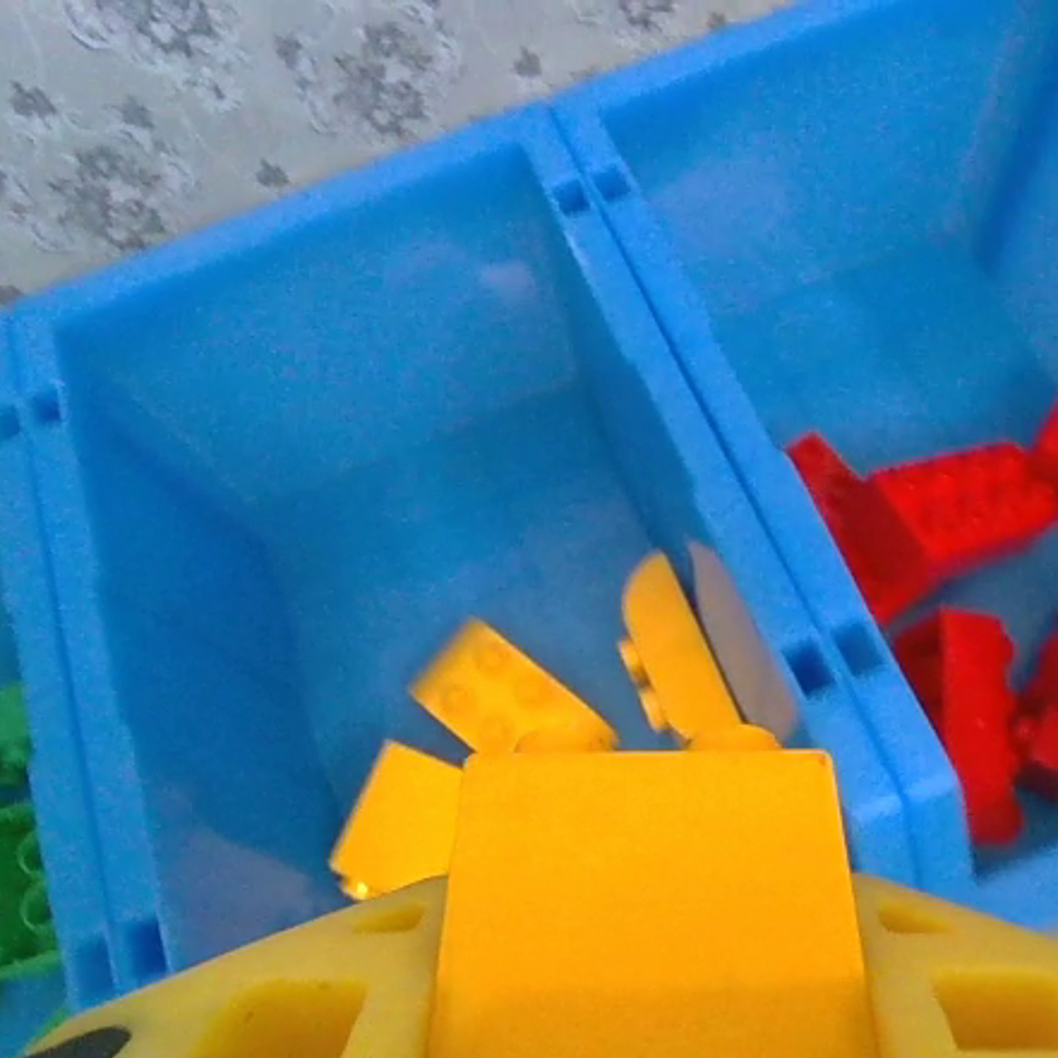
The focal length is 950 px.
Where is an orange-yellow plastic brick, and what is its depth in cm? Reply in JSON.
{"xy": [634, 996], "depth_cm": 7.2}
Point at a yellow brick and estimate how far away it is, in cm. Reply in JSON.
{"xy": [394, 840], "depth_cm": 26.2}
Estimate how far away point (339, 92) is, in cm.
36.6
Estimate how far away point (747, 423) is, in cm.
21.0
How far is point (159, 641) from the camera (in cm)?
23.0
